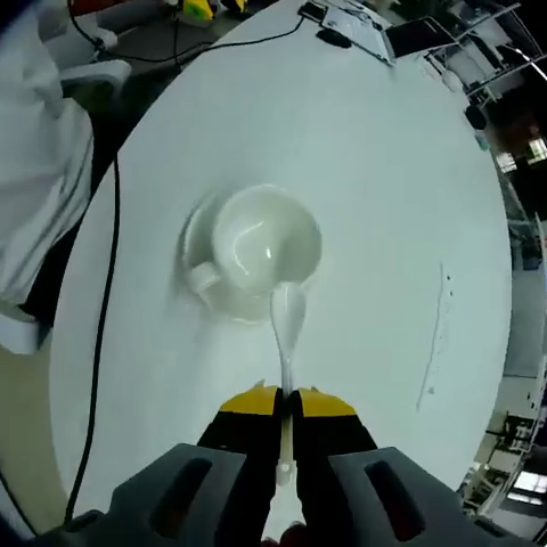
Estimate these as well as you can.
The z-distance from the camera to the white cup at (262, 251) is 25.2 centimeters.
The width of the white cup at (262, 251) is 9.2 centimeters.
